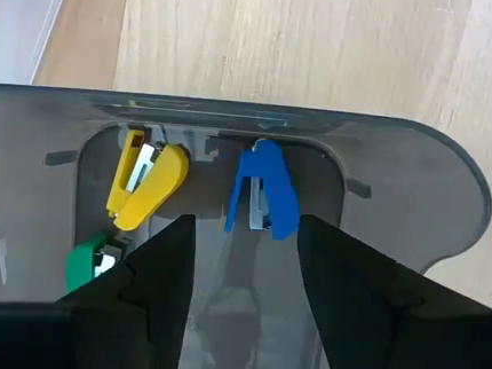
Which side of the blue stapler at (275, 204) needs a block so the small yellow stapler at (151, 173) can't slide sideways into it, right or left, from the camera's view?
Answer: Left
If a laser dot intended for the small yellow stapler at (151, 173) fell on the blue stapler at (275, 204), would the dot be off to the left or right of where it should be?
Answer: Right
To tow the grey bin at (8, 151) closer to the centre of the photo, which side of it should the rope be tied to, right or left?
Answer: Right
